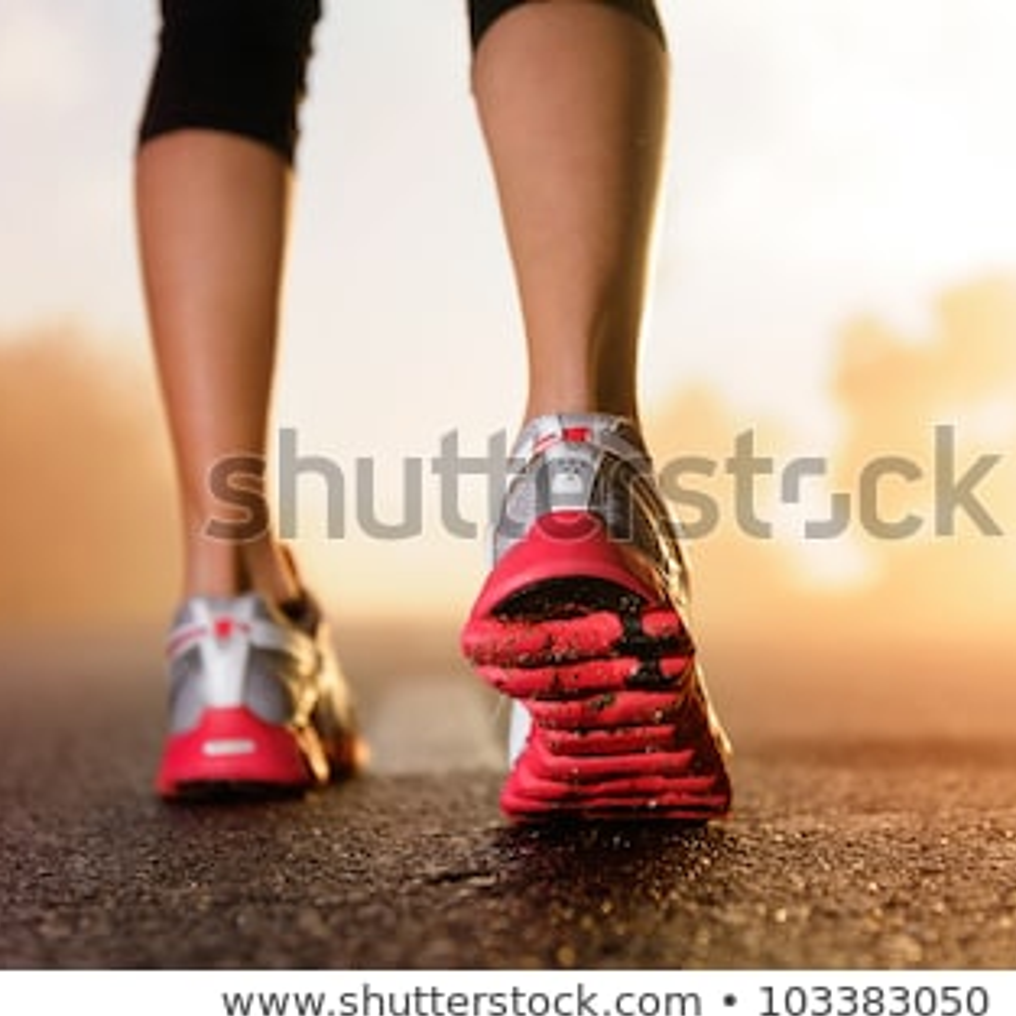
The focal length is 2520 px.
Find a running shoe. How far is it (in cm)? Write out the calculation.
Pixel: (595, 634)
Edge pixels: (556, 417), (624, 819)
Size in pixels = √((624 − 556)² + (819 − 417)²) = 408 px
Physical size ≈ 18.0 cm
Depth = focal length × physical size / size in pixels = 2520 × 18.0 / 408 = 111.2 cm
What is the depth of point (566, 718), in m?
1.113
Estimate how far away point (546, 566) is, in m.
1.089
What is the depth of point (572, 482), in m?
1.126
